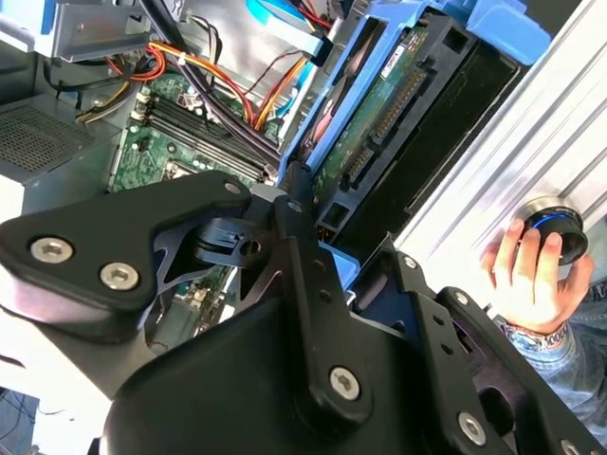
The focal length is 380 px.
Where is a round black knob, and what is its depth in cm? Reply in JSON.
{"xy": [560, 228], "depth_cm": 38.6}
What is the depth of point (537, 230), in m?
0.401
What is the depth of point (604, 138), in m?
0.382
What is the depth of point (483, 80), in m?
0.102
